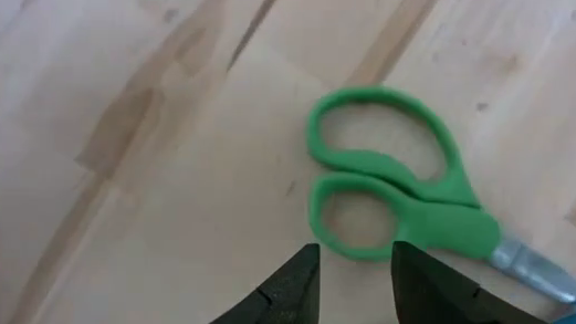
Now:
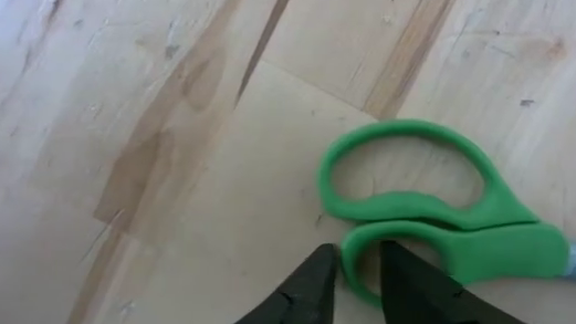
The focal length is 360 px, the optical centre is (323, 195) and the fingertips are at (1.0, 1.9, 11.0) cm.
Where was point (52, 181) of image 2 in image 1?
[42, 123]
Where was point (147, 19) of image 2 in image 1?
out of view
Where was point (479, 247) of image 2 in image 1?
[431, 218]
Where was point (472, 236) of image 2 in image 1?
[426, 206]
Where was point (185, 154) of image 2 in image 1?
[173, 113]
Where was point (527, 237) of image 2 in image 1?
[470, 220]
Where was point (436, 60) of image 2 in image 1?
[410, 57]
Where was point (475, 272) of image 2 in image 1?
[424, 239]
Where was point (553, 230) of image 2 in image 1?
[490, 219]
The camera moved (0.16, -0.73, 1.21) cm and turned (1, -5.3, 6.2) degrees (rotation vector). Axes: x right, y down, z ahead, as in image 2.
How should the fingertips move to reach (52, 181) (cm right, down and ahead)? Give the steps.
Match in image 1: (42, 123)
Lens distortion: small
Without the rotation = (42, 123) rotated by (-1, 5.3, -6.2) degrees = (87, 161)
Disparity in x = 87 - 52 = 35 px
Pixels from centre = 87 - 323 = -236 px
Depth = (focal length * move right - pixels from centre * move ahead) / disparity = (360 * 0.16 - (-236) * 1.21) / 35 = (57.6 - (-285.56)) / 35 = 343.16 / 35 = 9.8 cm
Right of the camera = (x - centre x) * depth / focal length = (52 - 323) * 9.8 / 360 = -7.4 cm
Down from the camera = (y - centre y) * depth / focal length = (181 - 195) * 9.8 / 360 = -0.4 cm
From the fingertips = (right, down, depth) - fingertips = (-7.4, -0.4, 9.8) - (1.0, 1.9, 11.0) = (-8.4, -2.3, -1.2) cm
Between the fingers? no
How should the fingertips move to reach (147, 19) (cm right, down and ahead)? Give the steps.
Match in image 1: out of view, so can't triangulate
Estimated depth: about 10.0 cm
Right of the camera = (x - centre x) * depth / focal length = (147 - 323) * 10.0 / 360 = -4.9 cm
Down from the camera = (y - centre y) * depth / focal length = (19 - 195) * 10.0 / 360 = -4.9 cm
From the fingertips = (right, down, depth) - fingertips = (-4.9, -4.9, 10.0) - (1.0, 1.9, 11.0) = (-5.9, -6.8, -1.0) cm
Between the fingers? no
